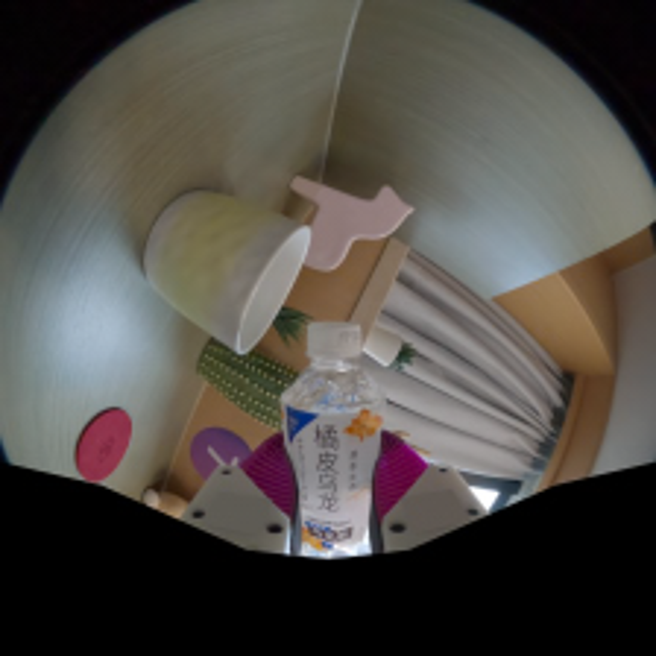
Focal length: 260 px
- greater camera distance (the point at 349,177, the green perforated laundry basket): No green perforated laundry basket visible.
- the pale green cup camera range: 11.7cm.
